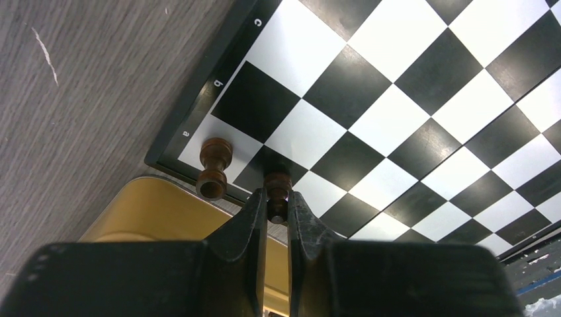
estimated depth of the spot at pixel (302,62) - 5 in.
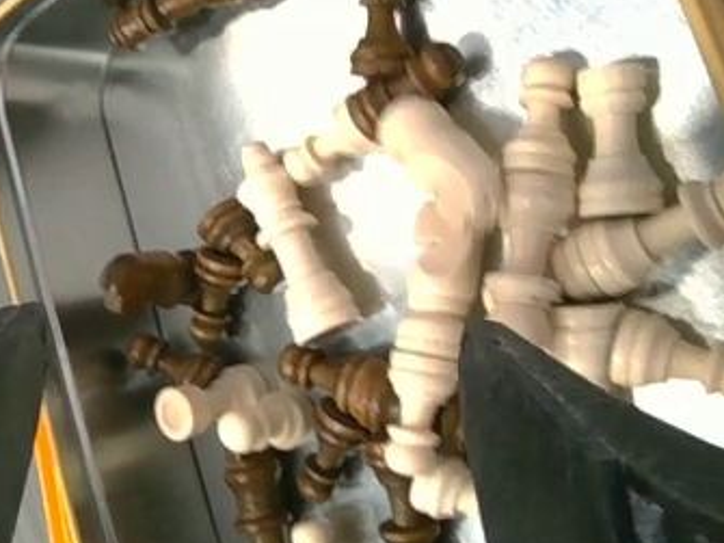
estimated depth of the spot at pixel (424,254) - 9 in.
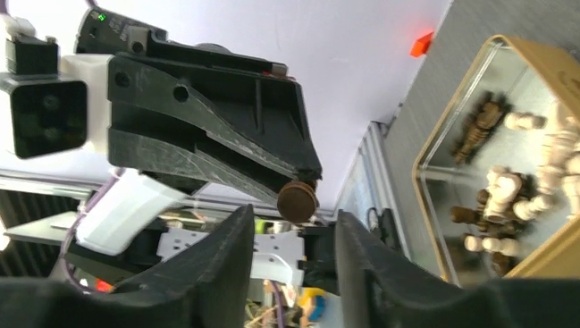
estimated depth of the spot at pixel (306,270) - 20 in.
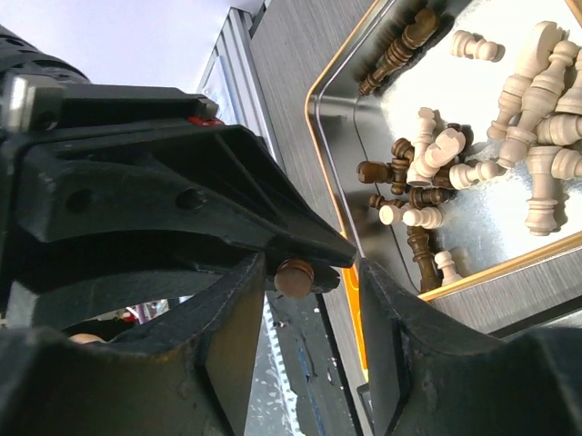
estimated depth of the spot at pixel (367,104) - 13 in.
